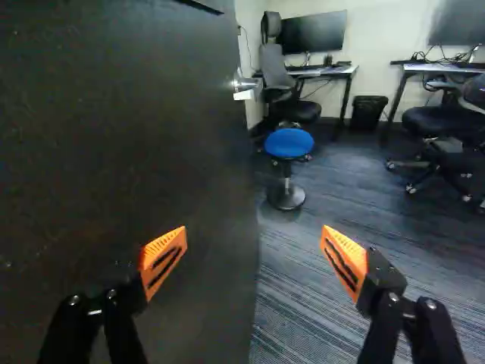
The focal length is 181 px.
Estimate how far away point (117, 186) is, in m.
0.15
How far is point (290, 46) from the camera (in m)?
2.23
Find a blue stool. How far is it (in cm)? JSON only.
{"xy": [288, 142], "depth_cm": 116.6}
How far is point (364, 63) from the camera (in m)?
2.09
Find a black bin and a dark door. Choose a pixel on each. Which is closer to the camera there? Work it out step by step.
Black bin: pixel (369, 112), depth ≈ 215.3 cm
Dark door: pixel (143, 122), depth ≈ 17.7 cm
Compare the depths: 17.7 < 215.3
Closer to the camera: dark door
